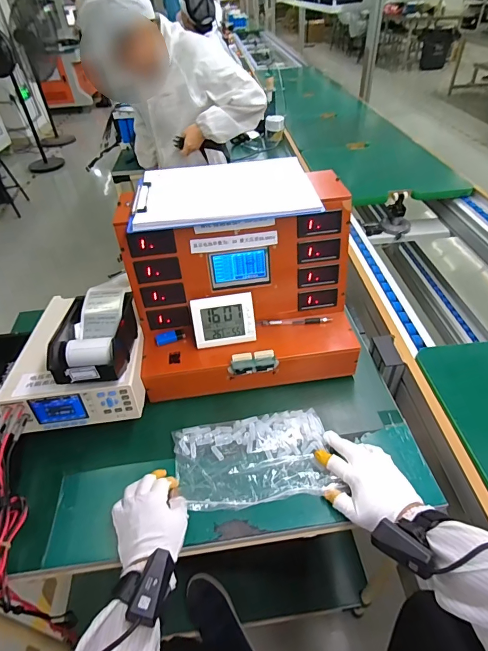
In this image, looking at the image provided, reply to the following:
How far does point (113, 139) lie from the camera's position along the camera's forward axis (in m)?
2.060

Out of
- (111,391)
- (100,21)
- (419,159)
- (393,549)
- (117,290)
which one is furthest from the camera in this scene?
(419,159)

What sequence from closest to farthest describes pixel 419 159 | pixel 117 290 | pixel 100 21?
pixel 117 290 → pixel 100 21 → pixel 419 159

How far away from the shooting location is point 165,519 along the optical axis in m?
0.528

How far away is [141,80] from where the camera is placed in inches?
50.42

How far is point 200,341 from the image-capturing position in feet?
2.291

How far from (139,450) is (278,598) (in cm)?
71.8

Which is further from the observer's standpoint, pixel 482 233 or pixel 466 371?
pixel 482 233

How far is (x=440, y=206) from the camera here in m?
1.354

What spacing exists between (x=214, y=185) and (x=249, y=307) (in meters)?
0.234

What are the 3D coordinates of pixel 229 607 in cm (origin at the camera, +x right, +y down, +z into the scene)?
(-3.6, 69.7, 93.8)

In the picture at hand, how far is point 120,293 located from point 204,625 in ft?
2.664

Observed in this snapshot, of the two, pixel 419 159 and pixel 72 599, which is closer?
pixel 72 599

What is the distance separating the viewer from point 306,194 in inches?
25.13

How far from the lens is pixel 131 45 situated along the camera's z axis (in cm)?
117.9

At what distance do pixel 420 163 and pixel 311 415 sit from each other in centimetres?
146.1

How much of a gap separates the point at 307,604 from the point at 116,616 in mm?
832

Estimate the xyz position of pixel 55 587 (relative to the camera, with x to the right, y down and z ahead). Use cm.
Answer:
(-58.9, 81.6, 118.0)

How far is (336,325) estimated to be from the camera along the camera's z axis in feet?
2.424

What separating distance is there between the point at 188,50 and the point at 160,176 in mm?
746

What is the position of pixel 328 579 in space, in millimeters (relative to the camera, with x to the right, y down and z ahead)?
(237, 709, 1057)

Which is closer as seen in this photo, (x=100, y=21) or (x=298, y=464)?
(x=298, y=464)

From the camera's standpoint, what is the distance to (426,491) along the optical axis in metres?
0.581
